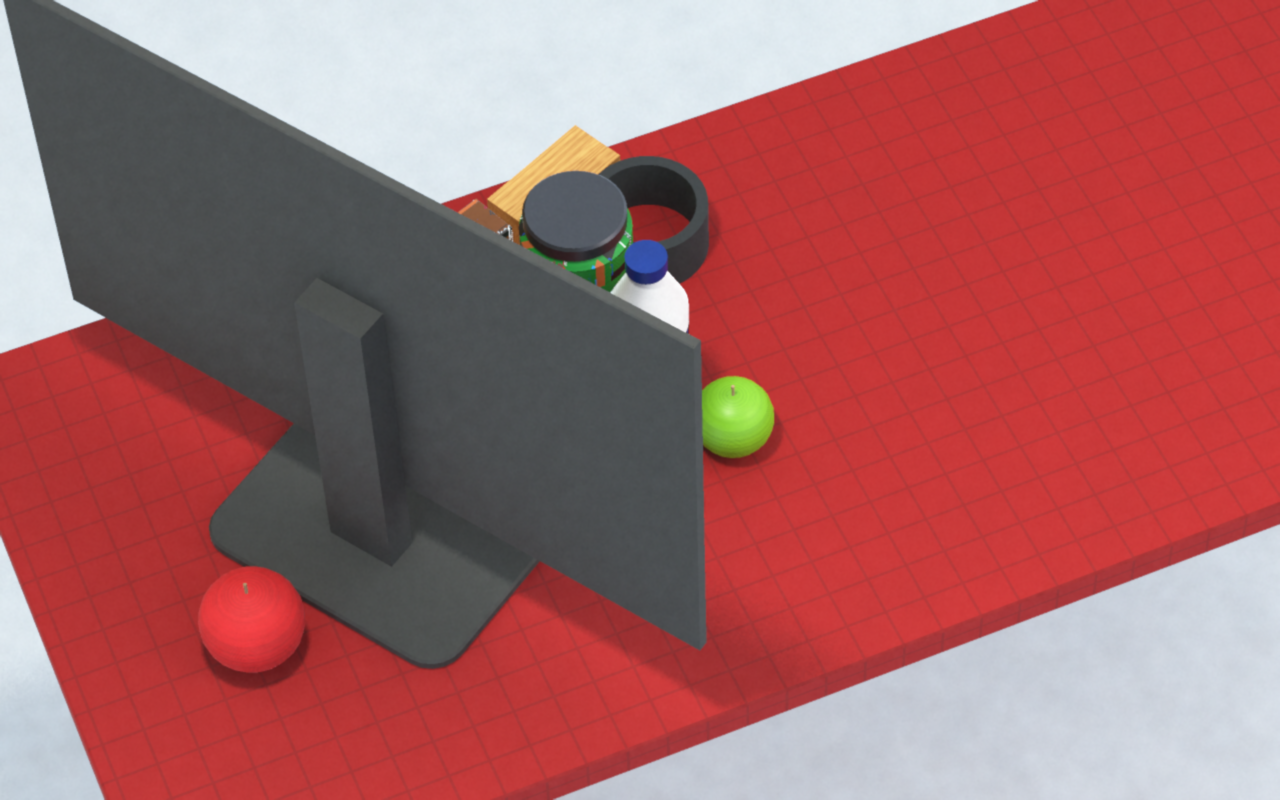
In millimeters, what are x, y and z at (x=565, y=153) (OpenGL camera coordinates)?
(-57, 188, -2904)

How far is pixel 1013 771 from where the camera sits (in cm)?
347.6

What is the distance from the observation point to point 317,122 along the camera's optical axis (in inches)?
155.87

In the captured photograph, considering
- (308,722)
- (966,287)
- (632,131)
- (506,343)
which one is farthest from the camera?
(632,131)

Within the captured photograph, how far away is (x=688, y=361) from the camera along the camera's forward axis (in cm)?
233.5

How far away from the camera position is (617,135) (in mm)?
3939

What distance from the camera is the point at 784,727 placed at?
11.514 feet

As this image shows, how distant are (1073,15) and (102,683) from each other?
3.125 feet

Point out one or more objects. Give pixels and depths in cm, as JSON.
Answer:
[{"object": "monitor", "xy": [374, 354], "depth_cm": 253.8}]

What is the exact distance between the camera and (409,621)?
8.851 feet

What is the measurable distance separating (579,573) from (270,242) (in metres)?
0.314

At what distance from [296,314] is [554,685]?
337 mm

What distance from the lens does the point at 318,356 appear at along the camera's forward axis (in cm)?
256.2

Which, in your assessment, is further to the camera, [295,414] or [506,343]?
[295,414]

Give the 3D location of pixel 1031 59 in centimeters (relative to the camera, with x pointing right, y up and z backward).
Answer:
(31.0, 26.9, -301.0)

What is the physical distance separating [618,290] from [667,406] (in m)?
0.320

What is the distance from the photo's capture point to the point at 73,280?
2766mm

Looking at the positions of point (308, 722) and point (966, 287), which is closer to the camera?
point (308, 722)
